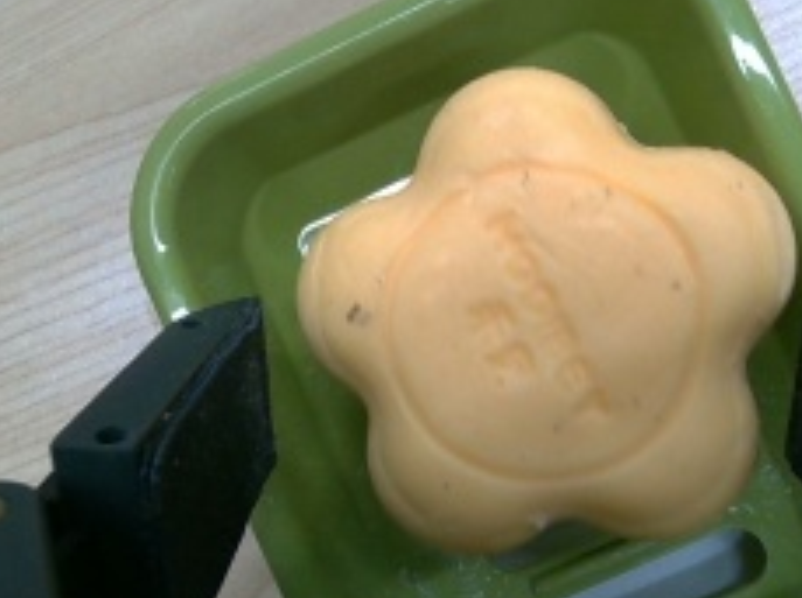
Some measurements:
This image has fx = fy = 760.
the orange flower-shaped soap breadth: 0.049 m.
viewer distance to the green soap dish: 0.111 m.
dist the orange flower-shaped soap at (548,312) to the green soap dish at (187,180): 0.062 m.
